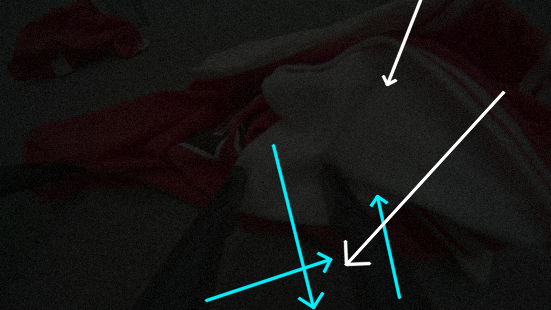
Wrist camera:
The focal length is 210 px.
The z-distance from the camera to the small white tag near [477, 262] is 9.3 cm.
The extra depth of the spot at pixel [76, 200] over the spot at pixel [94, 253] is 2.4 cm.
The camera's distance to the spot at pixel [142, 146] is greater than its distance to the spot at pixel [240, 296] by 3.8 cm.
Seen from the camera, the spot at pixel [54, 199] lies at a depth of 14.8 cm.
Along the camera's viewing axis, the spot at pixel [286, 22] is 60.7 cm out.
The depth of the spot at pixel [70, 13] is 28.6 cm.
